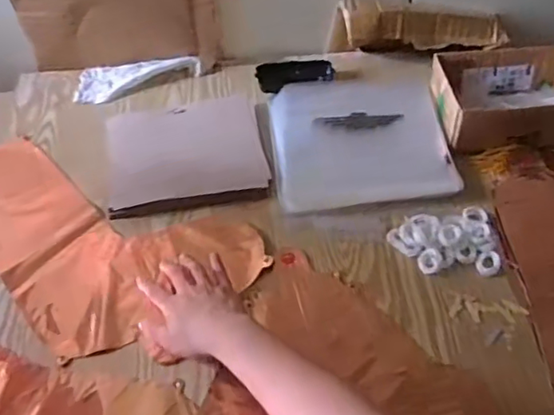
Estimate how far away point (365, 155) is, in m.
0.757
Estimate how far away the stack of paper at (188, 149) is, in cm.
74.4
